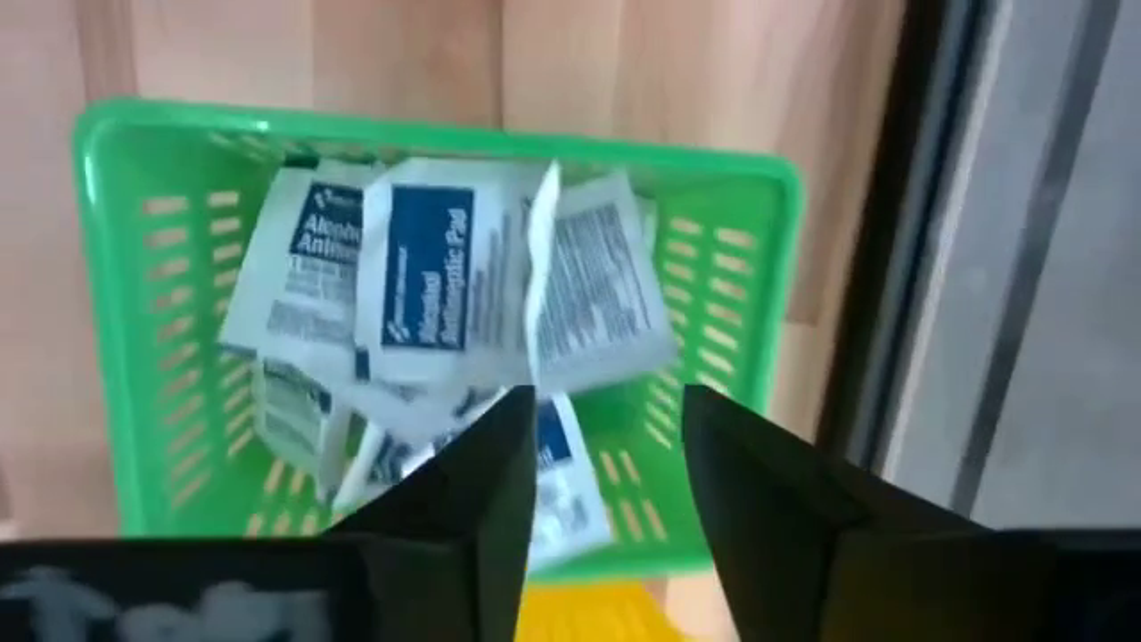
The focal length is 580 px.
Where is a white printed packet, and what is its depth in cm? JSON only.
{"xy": [446, 252], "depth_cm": 12.9}
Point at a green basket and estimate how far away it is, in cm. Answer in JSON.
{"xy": [175, 161], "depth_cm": 12.4}
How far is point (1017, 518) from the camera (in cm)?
26.4
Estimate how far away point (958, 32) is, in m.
0.18
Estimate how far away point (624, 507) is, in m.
0.18
